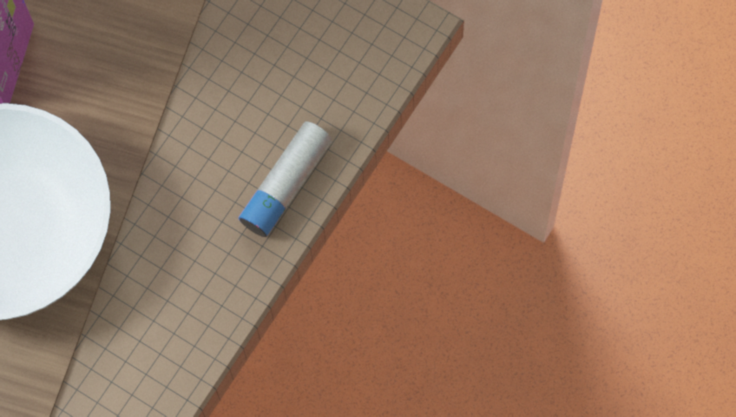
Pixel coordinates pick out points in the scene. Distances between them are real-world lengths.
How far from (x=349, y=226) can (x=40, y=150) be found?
35.41 inches

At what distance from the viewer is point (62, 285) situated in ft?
3.408

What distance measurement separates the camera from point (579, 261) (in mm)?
1938

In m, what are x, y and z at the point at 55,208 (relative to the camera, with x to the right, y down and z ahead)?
(-0.168, 0.000, 1.069)

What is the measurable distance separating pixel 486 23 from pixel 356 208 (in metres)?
0.435

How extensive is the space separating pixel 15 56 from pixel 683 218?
3.297 ft

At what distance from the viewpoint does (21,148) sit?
107.2 cm

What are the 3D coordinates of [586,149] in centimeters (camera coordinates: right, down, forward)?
(21.7, -5.8, 197.5)

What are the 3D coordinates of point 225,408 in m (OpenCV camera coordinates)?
(-0.136, 0.191, 1.897)

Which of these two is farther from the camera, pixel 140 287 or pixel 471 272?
pixel 471 272

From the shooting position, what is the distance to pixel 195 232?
1.070 m

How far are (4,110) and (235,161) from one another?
0.416 feet

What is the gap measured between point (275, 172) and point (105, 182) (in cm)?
9.1

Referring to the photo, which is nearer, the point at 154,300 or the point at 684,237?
the point at 154,300

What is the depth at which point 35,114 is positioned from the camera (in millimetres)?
1053

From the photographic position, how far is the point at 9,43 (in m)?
1.070

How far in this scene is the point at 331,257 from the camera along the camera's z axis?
6.378 feet

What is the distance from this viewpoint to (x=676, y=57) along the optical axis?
2006mm

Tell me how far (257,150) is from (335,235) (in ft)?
2.851

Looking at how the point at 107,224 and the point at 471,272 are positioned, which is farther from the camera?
the point at 471,272

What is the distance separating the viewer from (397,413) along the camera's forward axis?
1.892 meters
